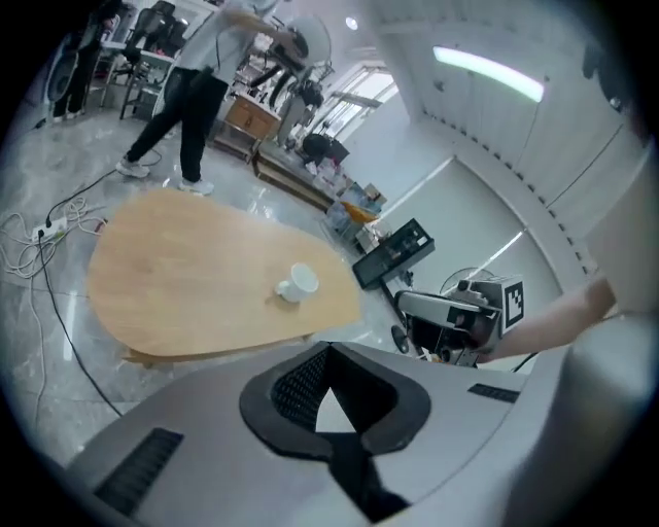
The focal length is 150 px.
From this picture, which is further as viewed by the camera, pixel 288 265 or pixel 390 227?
pixel 390 227

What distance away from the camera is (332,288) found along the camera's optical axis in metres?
0.741

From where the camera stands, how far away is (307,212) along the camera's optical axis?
239.6 cm

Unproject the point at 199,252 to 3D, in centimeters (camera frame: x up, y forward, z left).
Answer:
(2.5, 36.2, 37.9)

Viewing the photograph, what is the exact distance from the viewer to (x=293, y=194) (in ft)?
7.831

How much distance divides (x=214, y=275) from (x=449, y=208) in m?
3.164

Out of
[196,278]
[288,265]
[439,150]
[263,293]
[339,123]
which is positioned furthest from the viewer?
[339,123]

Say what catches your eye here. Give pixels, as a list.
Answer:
- table (186, 289)

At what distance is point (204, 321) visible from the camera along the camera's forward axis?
0.283 m

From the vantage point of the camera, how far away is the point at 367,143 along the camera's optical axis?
3.281 m

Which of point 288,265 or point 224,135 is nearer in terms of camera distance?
point 288,265

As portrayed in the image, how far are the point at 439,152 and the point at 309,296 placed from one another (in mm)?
3482

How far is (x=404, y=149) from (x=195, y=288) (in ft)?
12.743

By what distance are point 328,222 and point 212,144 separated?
2.251 meters

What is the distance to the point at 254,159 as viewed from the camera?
202.7 centimetres

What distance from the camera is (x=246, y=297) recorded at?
40.3cm

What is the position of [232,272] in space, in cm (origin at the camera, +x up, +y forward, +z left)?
(-3.2, 41.2, 29.7)

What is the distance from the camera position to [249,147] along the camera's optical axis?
1898 mm
